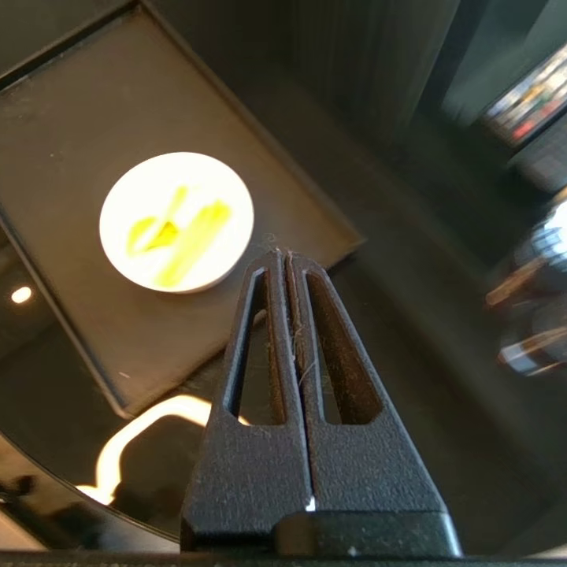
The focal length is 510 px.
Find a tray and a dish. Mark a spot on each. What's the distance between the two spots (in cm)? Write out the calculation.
Tray: at (53, 133), depth ~ 49.9 cm
Dish: at (176, 221), depth ~ 45.5 cm
Offset across the image ~ 15.9 cm
Depth offset = 49.9 - 45.5 = 4.4 cm
Total distance = sqrt(offset across the image**2 + depth offset**2) = sqrt(15.9**2 + 4.4**2) = 16.5 cm
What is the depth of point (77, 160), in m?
0.488
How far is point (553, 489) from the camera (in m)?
0.378
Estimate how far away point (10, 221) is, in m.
0.471
